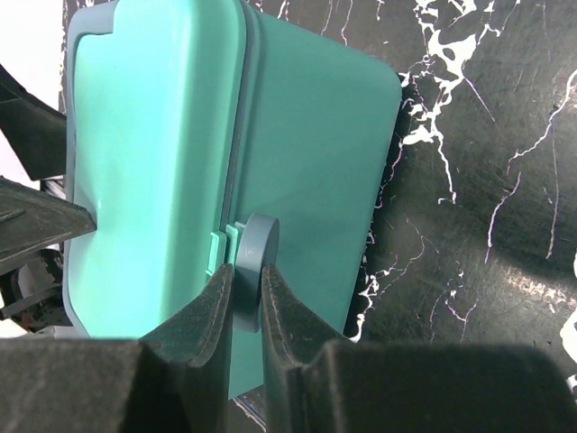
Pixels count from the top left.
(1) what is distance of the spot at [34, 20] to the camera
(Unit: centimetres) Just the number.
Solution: 57.3
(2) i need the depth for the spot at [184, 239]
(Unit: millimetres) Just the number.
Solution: 170
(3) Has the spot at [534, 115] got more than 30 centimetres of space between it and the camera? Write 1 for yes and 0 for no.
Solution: 0
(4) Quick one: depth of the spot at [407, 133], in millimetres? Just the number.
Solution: 262
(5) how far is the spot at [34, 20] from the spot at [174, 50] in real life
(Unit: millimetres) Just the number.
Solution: 598
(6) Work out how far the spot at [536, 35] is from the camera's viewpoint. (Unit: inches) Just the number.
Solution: 8.5
